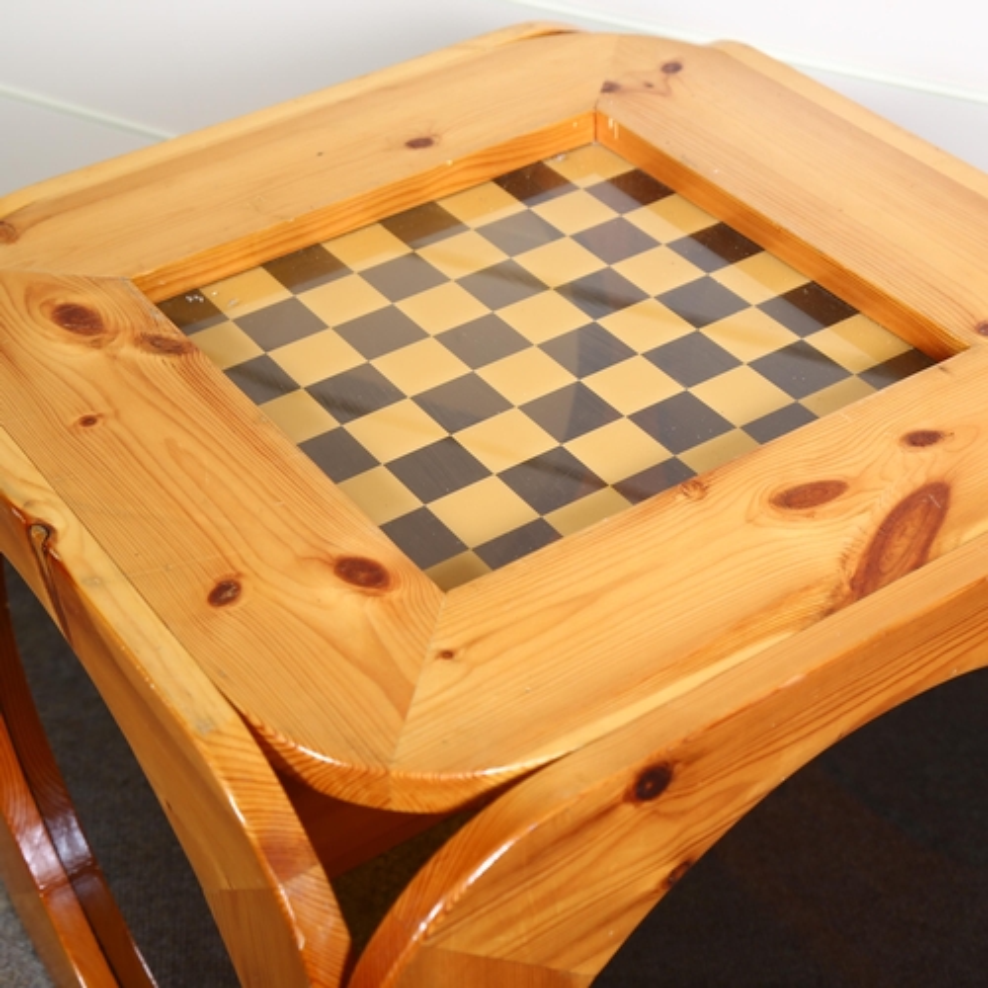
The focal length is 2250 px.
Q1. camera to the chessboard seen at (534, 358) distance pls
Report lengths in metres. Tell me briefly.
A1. About 1.50 m.

